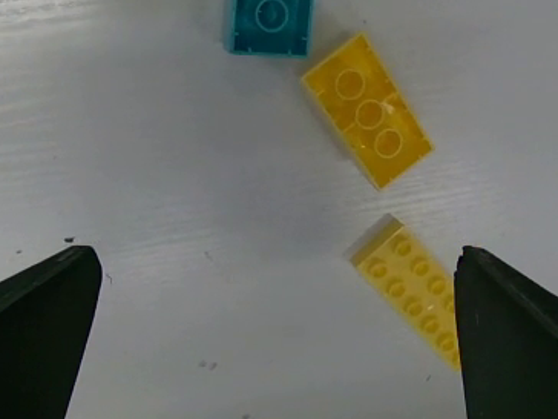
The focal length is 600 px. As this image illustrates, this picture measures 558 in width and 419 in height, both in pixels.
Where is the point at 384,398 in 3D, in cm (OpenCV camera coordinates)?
(5.9, 10.5, 33.7)

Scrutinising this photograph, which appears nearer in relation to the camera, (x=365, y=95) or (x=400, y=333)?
(x=365, y=95)

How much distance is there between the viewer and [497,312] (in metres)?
0.108

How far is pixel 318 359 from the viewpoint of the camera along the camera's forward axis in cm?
31.7

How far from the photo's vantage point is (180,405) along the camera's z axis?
1.009 ft

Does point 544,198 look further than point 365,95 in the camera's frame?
Yes

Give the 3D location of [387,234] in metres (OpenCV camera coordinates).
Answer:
(0.053, 0.012, 0.294)

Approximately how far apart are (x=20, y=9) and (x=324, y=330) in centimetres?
20.3

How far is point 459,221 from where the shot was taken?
0.307 metres

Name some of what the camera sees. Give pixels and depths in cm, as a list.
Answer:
- small teal square brick (272, 11): 22.9 cm
- long yellow brick (413, 290): 30.4 cm
- shorter yellow brick (365, 111): 25.2 cm

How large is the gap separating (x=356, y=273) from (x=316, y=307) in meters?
0.026

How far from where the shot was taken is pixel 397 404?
34.1cm

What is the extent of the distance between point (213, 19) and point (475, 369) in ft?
0.583

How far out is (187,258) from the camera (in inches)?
11.01

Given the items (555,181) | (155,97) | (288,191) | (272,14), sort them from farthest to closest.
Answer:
(555,181)
(288,191)
(155,97)
(272,14)

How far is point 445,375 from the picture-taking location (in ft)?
1.122

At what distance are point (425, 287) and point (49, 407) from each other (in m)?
0.219

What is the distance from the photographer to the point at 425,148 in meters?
0.263
